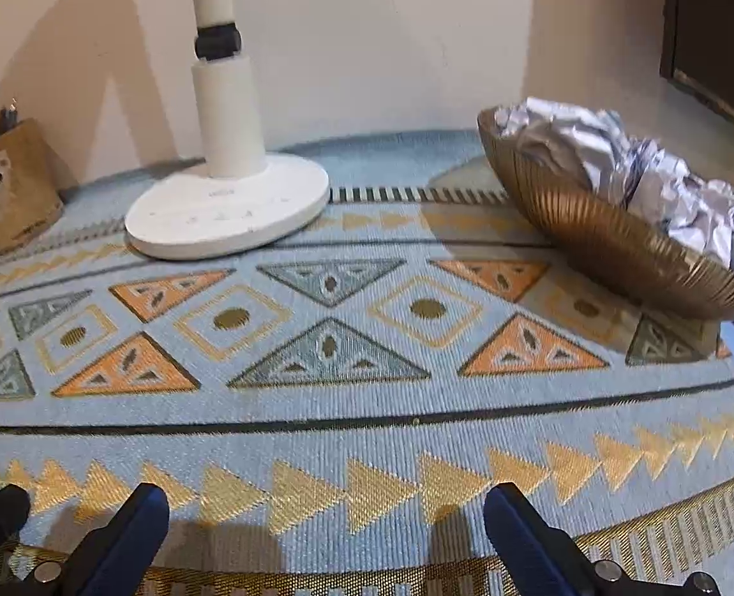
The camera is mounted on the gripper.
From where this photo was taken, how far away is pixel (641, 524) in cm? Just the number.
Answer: 10.9
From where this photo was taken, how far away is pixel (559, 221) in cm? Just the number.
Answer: 20.1
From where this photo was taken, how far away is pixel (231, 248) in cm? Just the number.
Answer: 22.7
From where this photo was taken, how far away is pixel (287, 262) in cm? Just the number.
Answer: 22.9
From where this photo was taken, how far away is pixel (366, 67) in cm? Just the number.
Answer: 32.0
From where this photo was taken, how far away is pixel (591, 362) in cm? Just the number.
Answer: 17.6
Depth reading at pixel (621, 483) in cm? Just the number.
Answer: 12.4
